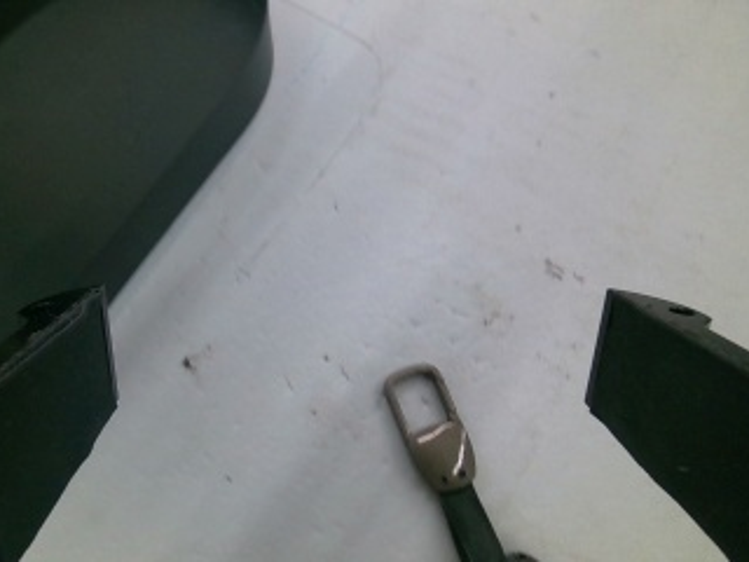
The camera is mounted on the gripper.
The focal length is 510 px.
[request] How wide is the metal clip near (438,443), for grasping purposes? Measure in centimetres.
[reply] 2.0
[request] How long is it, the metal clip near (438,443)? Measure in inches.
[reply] 1.7
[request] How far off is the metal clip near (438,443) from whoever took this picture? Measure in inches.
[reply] 6.7
